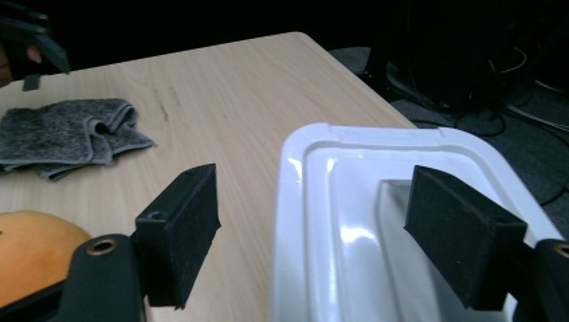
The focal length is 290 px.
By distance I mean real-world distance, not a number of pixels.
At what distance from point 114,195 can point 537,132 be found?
76.61 inches

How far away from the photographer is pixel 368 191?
200mm

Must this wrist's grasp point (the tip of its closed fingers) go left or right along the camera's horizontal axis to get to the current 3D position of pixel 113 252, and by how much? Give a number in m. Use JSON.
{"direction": "left", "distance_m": 0.044}

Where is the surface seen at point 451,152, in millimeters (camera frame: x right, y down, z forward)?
(137, -7, 238)

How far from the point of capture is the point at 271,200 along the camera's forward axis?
1.124 feet

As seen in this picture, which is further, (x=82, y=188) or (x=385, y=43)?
(x=385, y=43)

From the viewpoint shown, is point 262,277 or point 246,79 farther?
point 246,79

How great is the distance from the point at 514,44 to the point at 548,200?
0.769 metres

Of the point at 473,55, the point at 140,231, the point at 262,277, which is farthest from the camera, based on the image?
the point at 473,55

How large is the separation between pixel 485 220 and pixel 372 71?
1.711m

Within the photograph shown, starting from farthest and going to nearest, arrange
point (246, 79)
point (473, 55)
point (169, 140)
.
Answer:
point (473, 55) → point (246, 79) → point (169, 140)

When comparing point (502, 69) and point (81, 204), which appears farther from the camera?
point (502, 69)

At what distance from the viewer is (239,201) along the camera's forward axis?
33.9cm

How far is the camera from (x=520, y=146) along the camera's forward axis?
1438mm

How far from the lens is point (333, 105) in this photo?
0.475 m

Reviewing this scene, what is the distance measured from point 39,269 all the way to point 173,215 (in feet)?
0.625

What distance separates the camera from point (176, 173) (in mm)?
364

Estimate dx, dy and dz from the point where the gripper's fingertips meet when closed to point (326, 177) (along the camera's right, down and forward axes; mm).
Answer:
(21, 5, 92)

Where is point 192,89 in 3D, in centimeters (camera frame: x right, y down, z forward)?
(-15.4, -12.0, 48.8)

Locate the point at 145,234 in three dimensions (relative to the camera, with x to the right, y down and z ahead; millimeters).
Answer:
(-31, 16, 64)

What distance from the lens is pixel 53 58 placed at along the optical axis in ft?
1.020

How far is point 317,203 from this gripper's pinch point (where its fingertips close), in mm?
81

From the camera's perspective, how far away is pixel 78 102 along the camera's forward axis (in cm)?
39.8

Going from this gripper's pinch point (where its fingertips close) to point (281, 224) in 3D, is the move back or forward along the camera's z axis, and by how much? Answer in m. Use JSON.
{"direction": "forward", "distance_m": 0.057}

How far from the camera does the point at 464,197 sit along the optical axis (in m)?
0.076

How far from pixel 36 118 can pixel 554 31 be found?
1805 mm

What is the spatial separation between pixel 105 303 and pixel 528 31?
1.878 m
